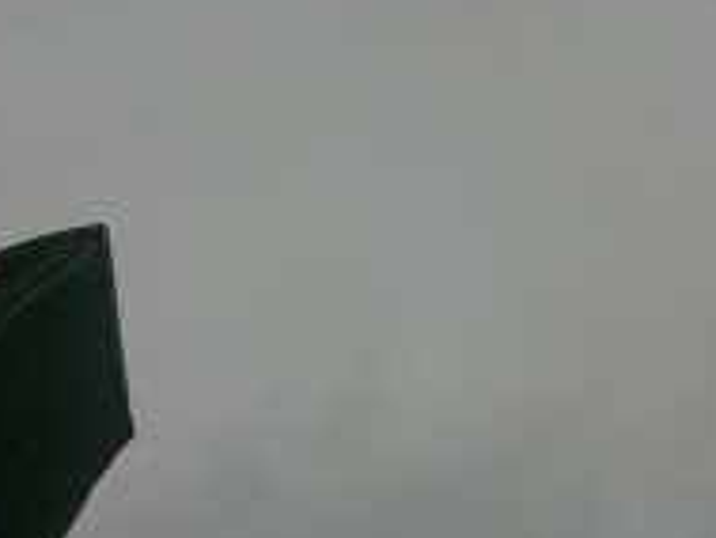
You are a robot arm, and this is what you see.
(1) How far does the camera sit from the surface at 528,187, in cm?
Solution: 25.5 cm
(2) How far does the camera sit from the surface at 111,119, in cm?
Solution: 28.1 cm
(3) How far does the camera sit from the surface at 429,339, in cm?
Solution: 21.5 cm
(4) How far does the camera sit from the surface at 123,153, in cm?
Solution: 26.8 cm
(5) How far does the camera sit from the surface at 134,312, in cm?
Solution: 22.4 cm
(6) How far does the camera sit from the surface at 259,392, in cm?
Solution: 20.5 cm
(7) How much is the distance from the surface at 528,187 to the surface at 134,312, in cm?
Solution: 12.2 cm
